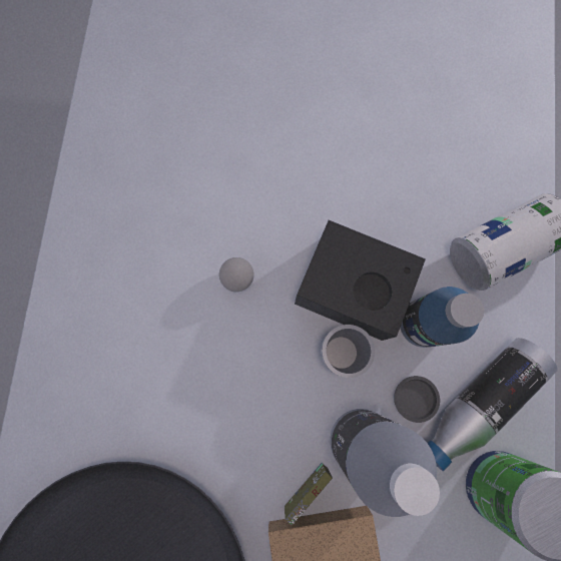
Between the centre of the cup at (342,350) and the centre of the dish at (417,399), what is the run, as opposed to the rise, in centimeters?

10 cm

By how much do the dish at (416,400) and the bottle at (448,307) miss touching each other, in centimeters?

3 cm

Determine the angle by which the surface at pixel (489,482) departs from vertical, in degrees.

0°

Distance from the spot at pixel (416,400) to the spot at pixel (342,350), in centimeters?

10 cm

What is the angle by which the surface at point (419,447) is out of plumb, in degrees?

27°

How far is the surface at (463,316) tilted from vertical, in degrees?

90°

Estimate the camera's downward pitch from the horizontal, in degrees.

79°

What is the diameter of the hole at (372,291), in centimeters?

4 cm

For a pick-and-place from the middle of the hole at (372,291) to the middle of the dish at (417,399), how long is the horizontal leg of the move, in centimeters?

13 cm

